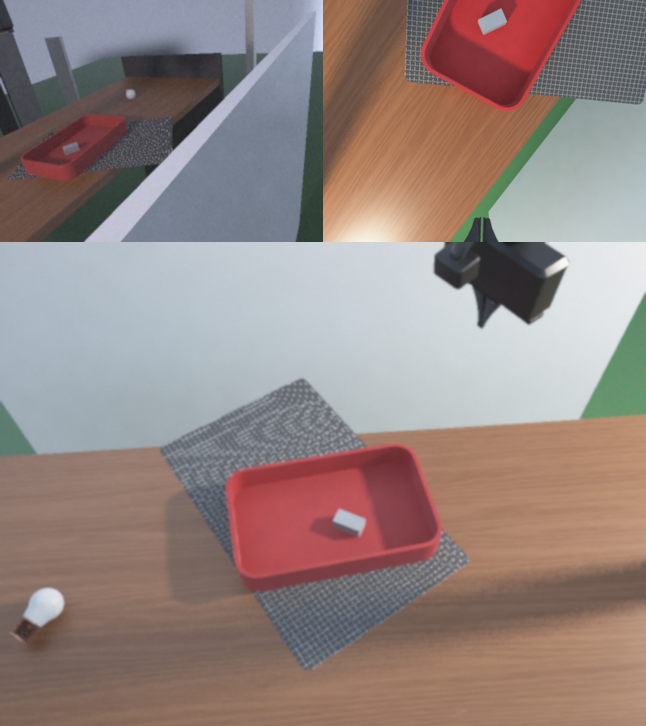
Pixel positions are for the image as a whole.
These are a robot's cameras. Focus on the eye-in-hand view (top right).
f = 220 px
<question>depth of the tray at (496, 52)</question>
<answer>The camera is 38.0 centimetres from the tray at (496, 52).</answer>
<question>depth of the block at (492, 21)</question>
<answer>The camera is 35.4 centimetres from the block at (492, 21).</answer>
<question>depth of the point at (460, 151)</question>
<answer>The camera is 41.1 centimetres from the point at (460, 151).</answer>
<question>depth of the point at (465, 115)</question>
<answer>The camera is 40.0 centimetres from the point at (465, 115).</answer>
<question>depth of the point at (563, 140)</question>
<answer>The camera is 102.2 centimetres from the point at (563, 140).</answer>
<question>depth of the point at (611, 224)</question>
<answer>The camera is 55.7 centimetres from the point at (611, 224).</answer>
